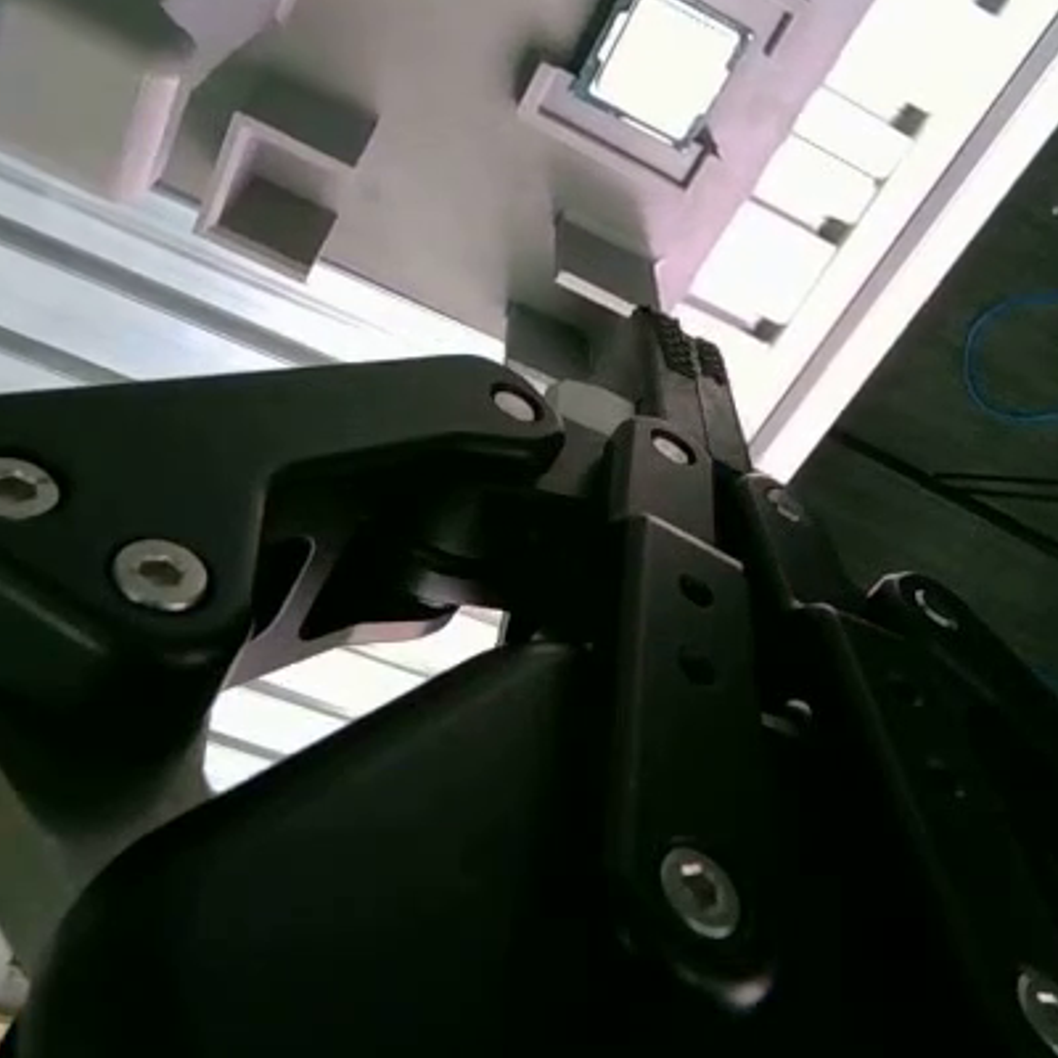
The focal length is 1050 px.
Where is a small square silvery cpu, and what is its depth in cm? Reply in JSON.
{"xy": [667, 54], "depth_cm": 28.3}
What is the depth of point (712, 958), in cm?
6.2
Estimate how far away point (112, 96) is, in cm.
16.3
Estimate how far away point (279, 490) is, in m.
0.091
